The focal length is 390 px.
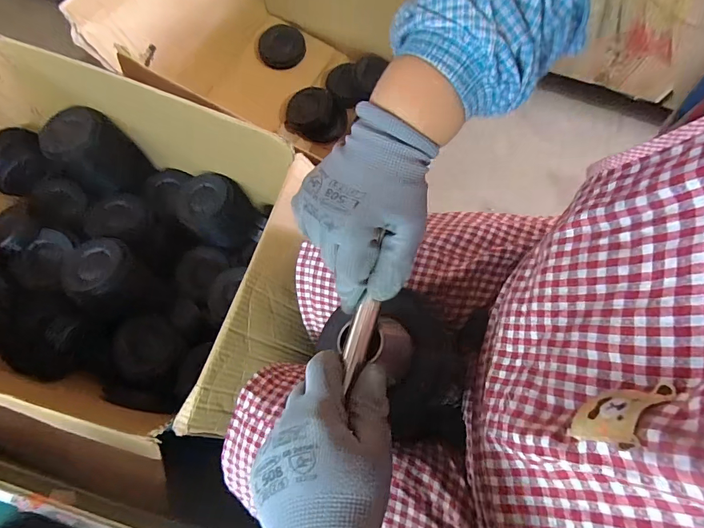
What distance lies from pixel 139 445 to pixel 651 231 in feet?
1.78

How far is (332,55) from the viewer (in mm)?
1101

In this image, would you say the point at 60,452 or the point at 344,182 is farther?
the point at 60,452

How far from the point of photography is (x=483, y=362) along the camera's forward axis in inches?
12.52

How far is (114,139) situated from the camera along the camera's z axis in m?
0.84

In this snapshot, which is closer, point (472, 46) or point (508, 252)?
point (472, 46)

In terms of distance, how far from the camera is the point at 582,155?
1449 millimetres

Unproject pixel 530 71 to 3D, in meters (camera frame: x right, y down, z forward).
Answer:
(0.115, -0.125, 0.253)

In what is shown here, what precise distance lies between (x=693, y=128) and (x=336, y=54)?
106.1cm

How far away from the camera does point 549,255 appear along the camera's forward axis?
263 mm

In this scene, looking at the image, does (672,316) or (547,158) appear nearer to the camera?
(672,316)

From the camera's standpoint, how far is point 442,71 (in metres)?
0.25

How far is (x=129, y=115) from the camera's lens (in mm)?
745

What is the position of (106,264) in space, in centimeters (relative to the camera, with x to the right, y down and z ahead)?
(-44.0, 0.1, 70.1)

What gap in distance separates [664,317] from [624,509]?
9.2 centimetres

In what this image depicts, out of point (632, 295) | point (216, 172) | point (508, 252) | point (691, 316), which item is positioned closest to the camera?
point (691, 316)

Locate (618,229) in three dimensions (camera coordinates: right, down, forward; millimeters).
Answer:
(152, -20, 224)

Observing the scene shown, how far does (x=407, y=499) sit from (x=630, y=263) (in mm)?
261

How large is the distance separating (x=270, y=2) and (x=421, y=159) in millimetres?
982

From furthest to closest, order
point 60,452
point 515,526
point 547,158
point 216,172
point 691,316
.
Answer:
point 547,158 → point 216,172 → point 60,452 → point 515,526 → point 691,316

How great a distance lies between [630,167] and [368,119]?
0.537 feet

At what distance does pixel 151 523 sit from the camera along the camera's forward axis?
0.52 metres

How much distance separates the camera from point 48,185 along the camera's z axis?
2.678 ft
